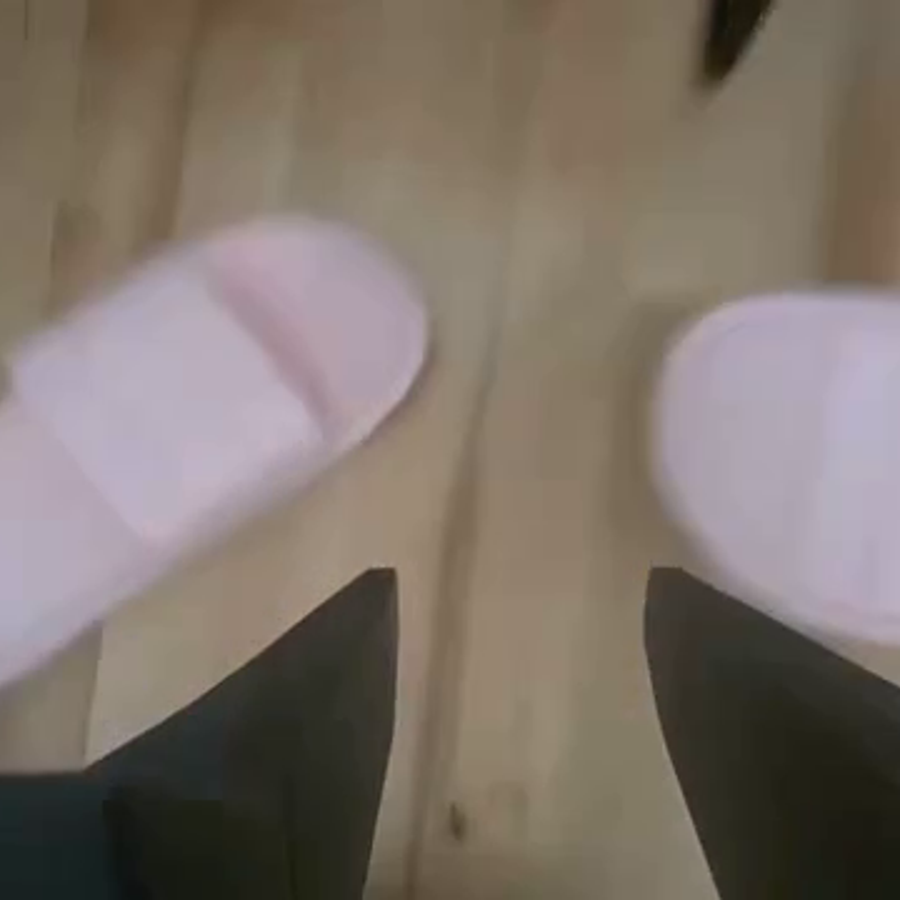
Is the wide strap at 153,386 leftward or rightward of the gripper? For the wide strap at 153,386, it's left.
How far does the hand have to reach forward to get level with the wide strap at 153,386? The wide strap at 153,386 is 6.5 in ahead.
